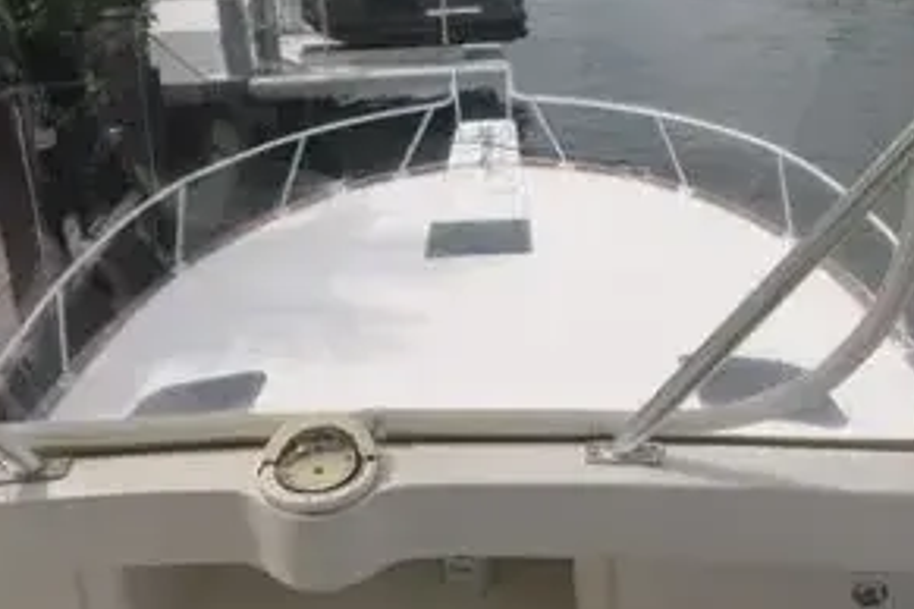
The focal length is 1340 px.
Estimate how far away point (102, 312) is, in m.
2.057
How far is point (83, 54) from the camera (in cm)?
182.6
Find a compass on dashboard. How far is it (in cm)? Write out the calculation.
Location: (318, 466)
Endpoints: (262, 481), (375, 453)
Size in the image = sqrt((375 - 262)^2 + (481 - 453)^2) = 116 px
Actual size ≈ 12.8 cm
Depth = focal length * actual size / size in the image = 1340 * 12.8 / 116 = 147.9 cm
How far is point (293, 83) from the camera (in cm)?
202.6
